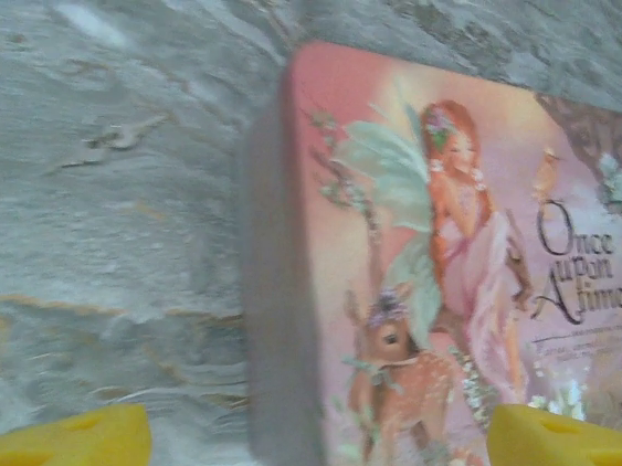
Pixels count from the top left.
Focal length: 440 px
Do I correct left or right to get aligned with the box seen at [429, 277]? right
What is the forward (approach-axis) distance from the jaw tips to the box seen at [429, 277] in mm? Roughly is fine. Leave out the unit. 80
